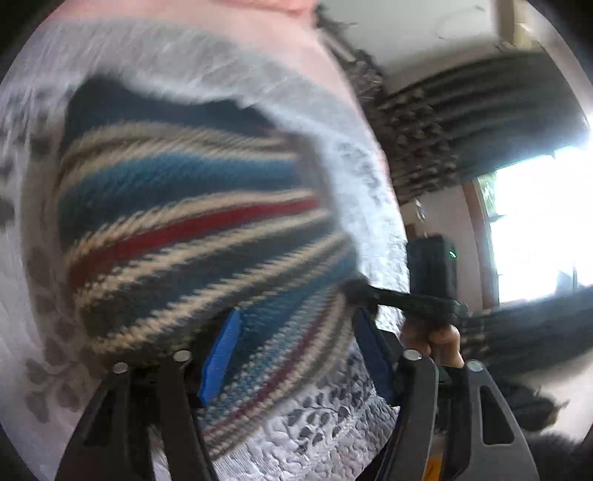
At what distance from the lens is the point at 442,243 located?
9.03 inches

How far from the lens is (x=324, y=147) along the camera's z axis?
37.0 centimetres

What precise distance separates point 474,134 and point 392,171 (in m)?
0.977

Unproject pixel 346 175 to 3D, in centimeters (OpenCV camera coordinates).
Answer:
(9.4, -14.3, 40.4)

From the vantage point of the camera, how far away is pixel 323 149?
1.199 feet

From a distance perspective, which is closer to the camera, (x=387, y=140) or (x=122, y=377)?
(x=122, y=377)

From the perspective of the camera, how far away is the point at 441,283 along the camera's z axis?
8.77 inches

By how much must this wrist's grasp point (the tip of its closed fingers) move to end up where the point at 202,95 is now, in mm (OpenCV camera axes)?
(-110, -220, 74)

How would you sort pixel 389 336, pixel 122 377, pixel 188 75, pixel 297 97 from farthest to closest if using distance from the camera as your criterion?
pixel 297 97 → pixel 188 75 → pixel 389 336 → pixel 122 377

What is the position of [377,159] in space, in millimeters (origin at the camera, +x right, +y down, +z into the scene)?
(240, -274, 606)

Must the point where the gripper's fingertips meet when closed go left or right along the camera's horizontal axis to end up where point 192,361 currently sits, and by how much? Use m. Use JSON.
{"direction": "left", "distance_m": 0.039}

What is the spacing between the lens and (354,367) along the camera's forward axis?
0.295 meters

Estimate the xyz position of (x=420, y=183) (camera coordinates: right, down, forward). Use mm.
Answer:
(1170, -644, 1848)

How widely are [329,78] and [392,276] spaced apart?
0.574 meters

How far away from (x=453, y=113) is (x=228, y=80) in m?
2.298

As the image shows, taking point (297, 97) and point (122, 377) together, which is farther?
point (297, 97)

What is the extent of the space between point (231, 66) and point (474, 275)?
2.462 metres

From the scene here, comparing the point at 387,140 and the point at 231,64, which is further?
the point at 387,140

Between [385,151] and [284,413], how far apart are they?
93.86 inches

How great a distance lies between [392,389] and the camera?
0.221 ft

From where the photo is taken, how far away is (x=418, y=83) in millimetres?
1589

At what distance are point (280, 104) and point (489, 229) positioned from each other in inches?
91.44

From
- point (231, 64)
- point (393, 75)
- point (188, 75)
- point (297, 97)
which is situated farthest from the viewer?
point (393, 75)

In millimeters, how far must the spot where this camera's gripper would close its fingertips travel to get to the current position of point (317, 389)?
165

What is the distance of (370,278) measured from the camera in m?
0.382

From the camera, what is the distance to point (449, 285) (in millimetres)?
219

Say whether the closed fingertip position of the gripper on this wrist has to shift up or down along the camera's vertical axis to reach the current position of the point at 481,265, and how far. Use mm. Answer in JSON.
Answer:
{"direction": "down", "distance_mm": 102}
